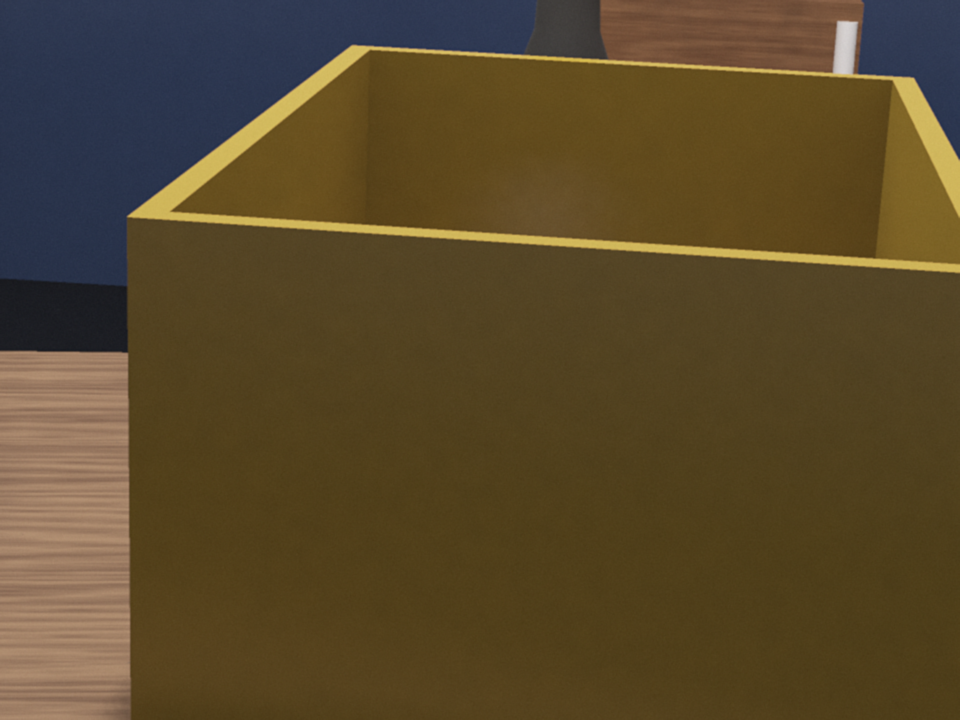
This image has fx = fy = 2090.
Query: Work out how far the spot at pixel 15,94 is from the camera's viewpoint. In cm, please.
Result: 444.5 cm
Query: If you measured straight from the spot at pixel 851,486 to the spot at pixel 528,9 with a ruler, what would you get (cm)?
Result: 376.9 cm
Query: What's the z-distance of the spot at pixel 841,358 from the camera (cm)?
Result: 60.3 cm
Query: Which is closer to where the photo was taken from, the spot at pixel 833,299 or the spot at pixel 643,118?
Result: the spot at pixel 833,299
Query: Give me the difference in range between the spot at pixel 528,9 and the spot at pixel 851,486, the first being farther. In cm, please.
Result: 369.2 cm
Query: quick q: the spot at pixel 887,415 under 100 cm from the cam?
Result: yes
